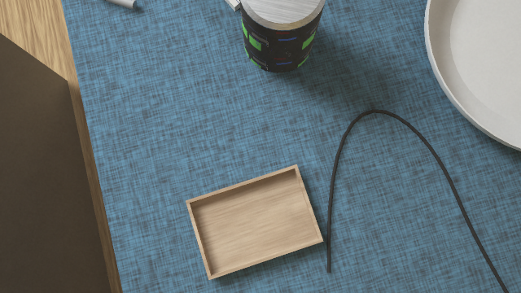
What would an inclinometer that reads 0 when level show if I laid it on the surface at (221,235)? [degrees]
0
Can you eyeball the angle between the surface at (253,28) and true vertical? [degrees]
0
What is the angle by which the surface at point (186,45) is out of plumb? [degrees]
90
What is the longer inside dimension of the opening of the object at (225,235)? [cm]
11.0
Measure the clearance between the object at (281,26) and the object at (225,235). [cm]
10.0
